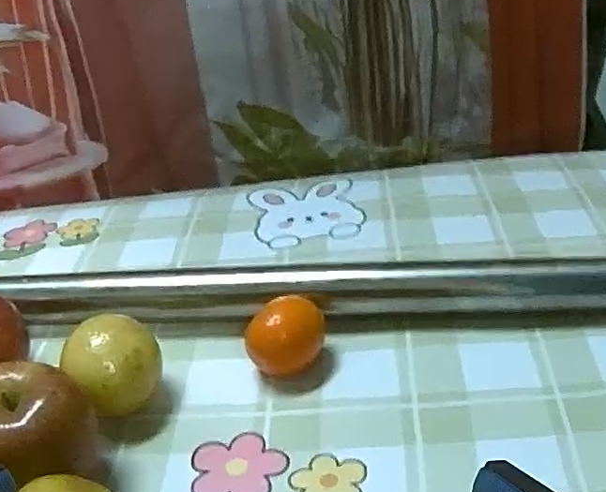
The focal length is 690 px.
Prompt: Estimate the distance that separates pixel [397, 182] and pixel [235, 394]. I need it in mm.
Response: about 231 mm

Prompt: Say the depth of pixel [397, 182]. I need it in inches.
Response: about 19.7 in

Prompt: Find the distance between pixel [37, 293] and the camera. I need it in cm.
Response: about 37.7 cm

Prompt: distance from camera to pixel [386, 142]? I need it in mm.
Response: about 721 mm

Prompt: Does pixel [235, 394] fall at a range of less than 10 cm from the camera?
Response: no

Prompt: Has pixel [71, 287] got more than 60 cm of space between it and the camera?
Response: no

